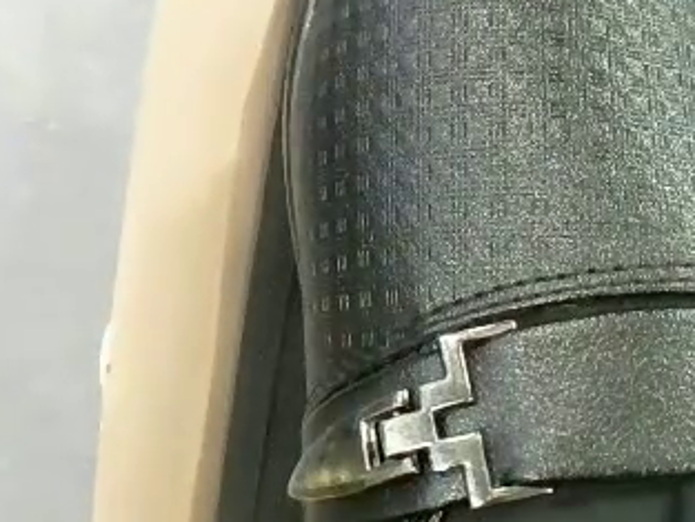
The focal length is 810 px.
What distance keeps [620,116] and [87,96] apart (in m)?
1.162

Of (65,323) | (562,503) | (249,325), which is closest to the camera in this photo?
(562,503)

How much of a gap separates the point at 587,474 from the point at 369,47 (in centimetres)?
6.4

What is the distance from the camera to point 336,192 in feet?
0.370

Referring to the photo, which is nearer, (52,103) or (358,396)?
(358,396)

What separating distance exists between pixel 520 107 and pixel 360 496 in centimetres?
5.4

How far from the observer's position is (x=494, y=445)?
9.1 centimetres

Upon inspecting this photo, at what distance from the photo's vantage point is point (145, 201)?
271 millimetres

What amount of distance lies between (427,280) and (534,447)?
25 millimetres

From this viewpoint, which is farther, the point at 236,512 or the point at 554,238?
the point at 236,512

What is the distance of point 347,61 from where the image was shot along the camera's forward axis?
11.4cm

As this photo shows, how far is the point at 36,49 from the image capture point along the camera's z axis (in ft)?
3.778

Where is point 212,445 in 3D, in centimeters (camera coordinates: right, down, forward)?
(-3.8, 5.1, 21.9)

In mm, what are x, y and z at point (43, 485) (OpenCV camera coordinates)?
(-438, 315, 1064)

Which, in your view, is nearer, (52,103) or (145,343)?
(145,343)

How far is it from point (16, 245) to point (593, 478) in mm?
1141

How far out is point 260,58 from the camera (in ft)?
0.926

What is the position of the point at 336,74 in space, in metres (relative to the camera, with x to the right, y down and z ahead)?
(-0.001, -0.027, 0.115)

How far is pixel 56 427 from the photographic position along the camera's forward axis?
3.542 feet

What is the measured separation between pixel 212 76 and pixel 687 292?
21.9 centimetres

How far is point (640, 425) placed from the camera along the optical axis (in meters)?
0.086

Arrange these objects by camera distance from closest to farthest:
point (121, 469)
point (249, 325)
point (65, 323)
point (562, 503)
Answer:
point (562, 503) → point (249, 325) → point (121, 469) → point (65, 323)

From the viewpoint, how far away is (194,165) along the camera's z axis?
27.5 cm
